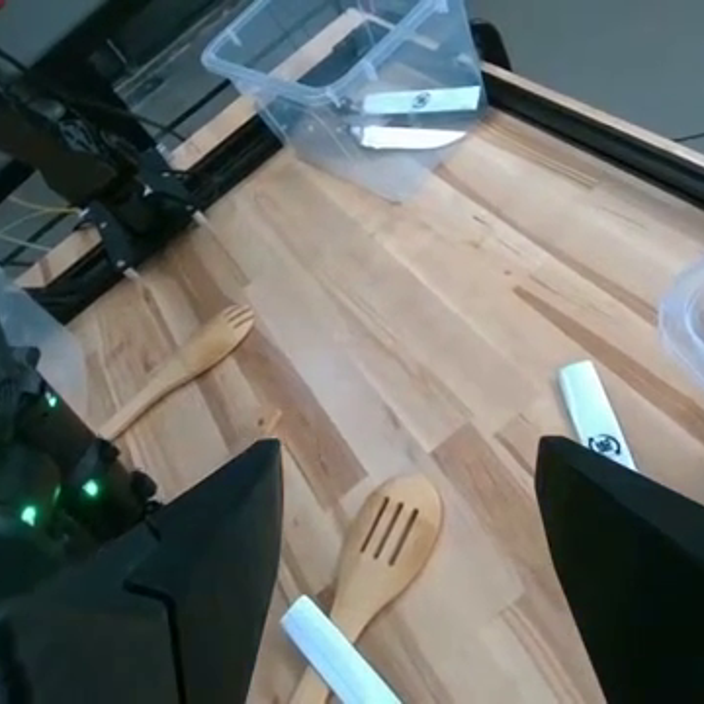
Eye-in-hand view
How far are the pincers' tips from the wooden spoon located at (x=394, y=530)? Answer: It's 33.8 cm.
